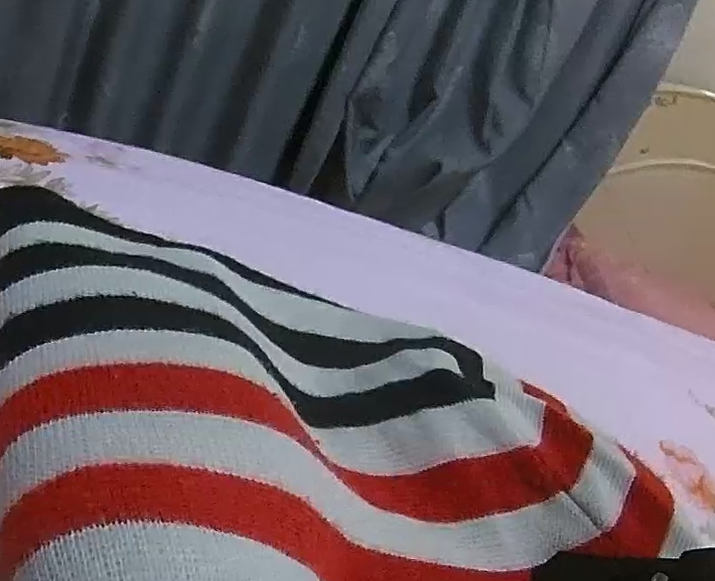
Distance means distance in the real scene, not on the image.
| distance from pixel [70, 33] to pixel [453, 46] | 75 centimetres |
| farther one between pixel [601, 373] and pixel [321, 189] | pixel [321, 189] |
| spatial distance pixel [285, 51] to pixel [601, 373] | 112 centimetres |
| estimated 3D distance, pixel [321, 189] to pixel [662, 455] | 123 centimetres |
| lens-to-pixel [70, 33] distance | 127 centimetres |
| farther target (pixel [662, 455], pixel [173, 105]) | pixel [173, 105] |
